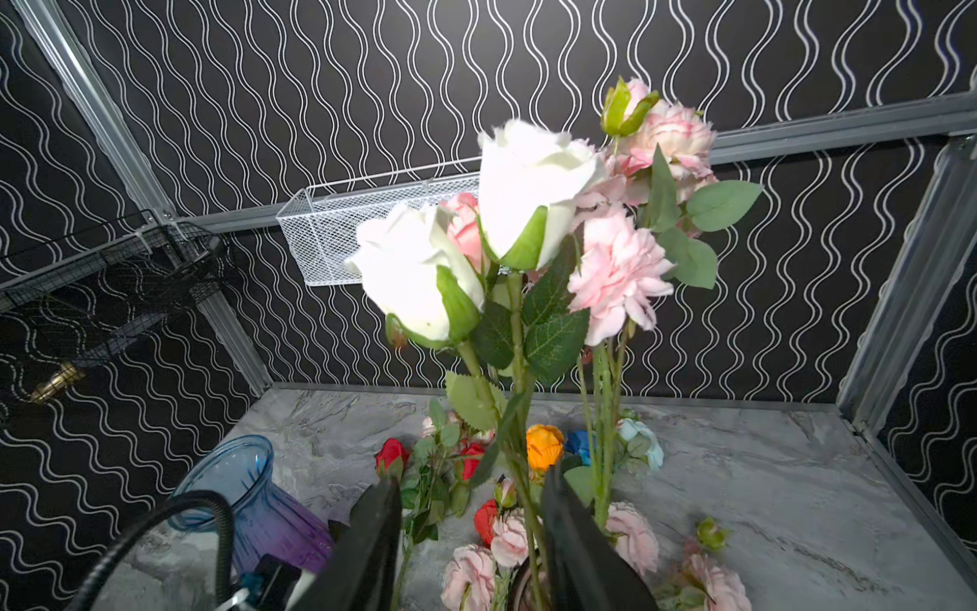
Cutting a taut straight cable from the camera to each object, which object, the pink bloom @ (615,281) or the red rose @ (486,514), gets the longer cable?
the red rose
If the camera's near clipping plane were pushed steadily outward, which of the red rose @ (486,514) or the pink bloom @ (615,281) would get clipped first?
the pink bloom
